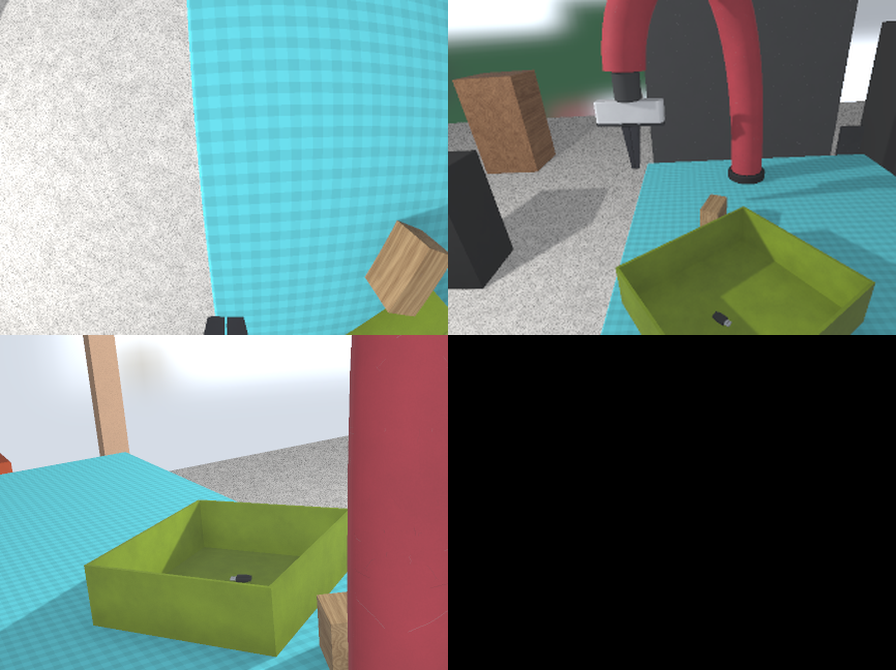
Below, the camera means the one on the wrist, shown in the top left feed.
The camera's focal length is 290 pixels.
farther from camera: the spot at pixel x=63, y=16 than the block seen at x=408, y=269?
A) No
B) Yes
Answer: B
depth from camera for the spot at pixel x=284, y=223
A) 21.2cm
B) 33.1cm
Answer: A
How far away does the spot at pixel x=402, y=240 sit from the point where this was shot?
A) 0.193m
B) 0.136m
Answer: A
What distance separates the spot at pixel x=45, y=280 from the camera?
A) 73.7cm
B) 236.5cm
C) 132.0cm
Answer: C
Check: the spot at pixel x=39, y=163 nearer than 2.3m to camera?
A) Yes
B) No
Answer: A
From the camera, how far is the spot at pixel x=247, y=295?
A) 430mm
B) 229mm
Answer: B
